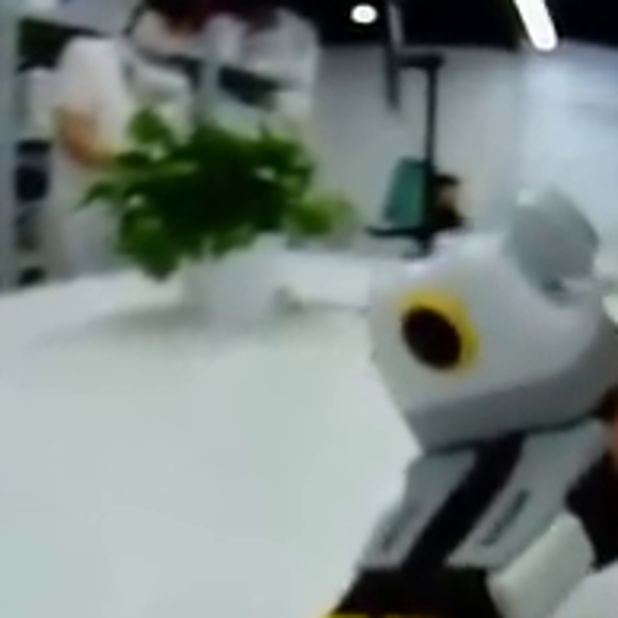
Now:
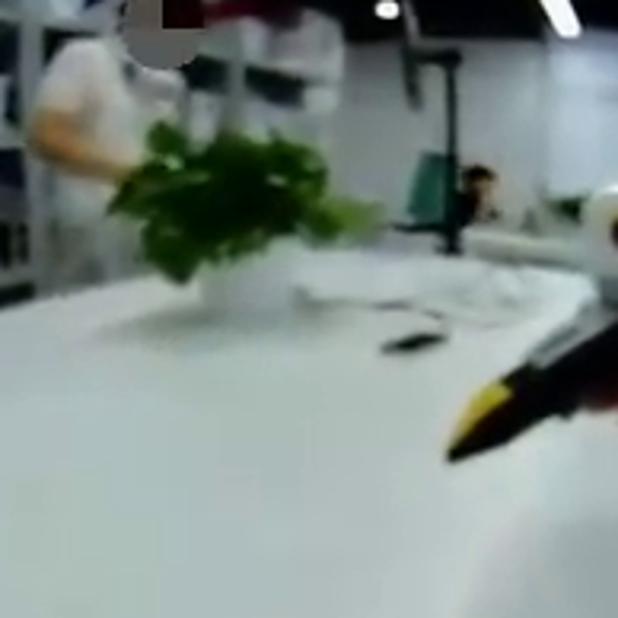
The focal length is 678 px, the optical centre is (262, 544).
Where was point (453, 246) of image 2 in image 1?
[426, 253]
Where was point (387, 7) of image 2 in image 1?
[363, 12]
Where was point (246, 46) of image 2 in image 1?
[222, 45]
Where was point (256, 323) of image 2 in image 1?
[240, 323]
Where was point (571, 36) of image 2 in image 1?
[547, 47]
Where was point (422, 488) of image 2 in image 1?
hidden
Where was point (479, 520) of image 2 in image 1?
hidden
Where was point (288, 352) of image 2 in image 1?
[275, 354]
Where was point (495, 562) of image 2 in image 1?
hidden
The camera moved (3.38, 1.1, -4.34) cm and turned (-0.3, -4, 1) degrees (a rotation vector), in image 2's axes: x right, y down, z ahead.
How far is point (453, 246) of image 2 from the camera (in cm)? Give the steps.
In image 1: (426, 253)
Lens distortion: too large to triangulate
Depth by eye ≈ 200.8 cm
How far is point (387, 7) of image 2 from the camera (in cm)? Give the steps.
In image 1: (363, 12)
Lens distortion: too large to triangulate
Depth by eye ≈ 402.7 cm
